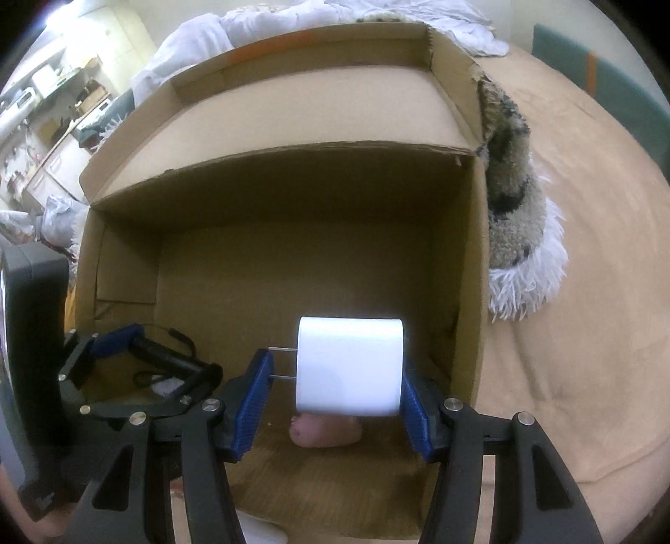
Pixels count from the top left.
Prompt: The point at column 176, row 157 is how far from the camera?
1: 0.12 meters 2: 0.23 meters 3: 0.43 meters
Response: 1

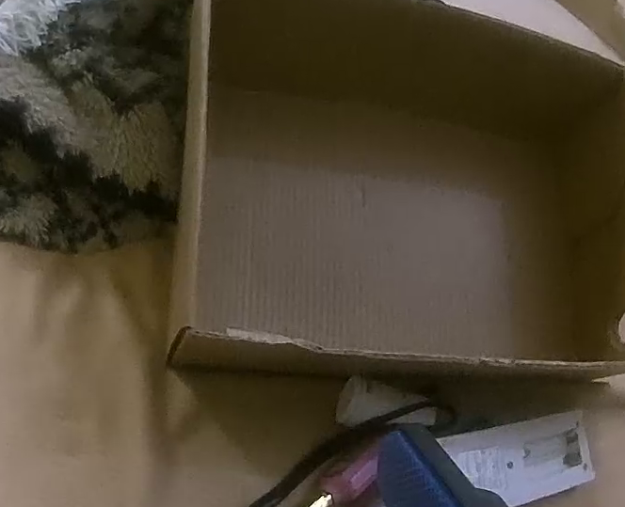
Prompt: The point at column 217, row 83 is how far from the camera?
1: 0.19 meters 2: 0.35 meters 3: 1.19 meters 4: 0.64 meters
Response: 2

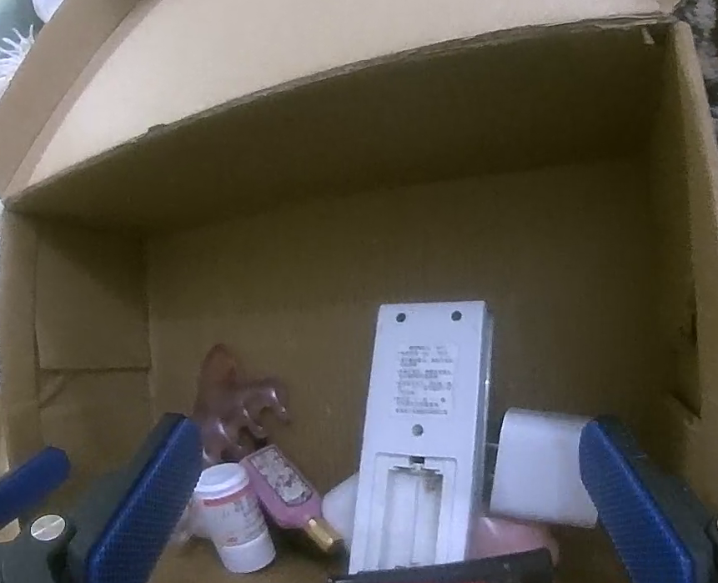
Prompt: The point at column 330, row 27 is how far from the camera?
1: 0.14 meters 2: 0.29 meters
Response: 1

